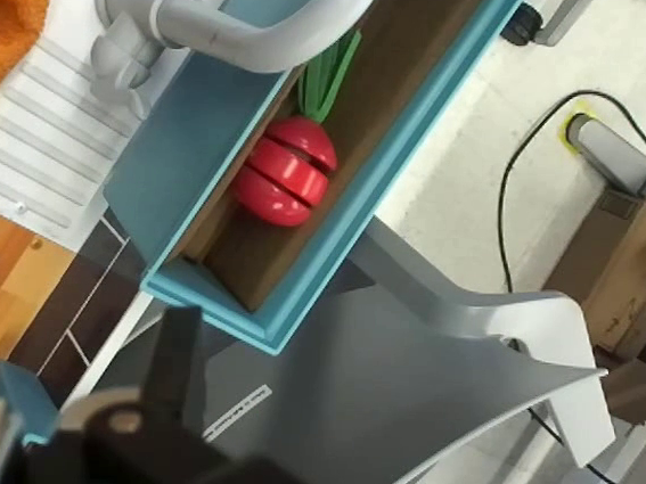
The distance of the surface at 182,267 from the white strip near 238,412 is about 205 millimetres.
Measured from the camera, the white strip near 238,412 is 623 millimetres away.
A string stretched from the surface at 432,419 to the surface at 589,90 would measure 1073 millimetres.
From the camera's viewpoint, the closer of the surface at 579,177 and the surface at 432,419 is the surface at 432,419.
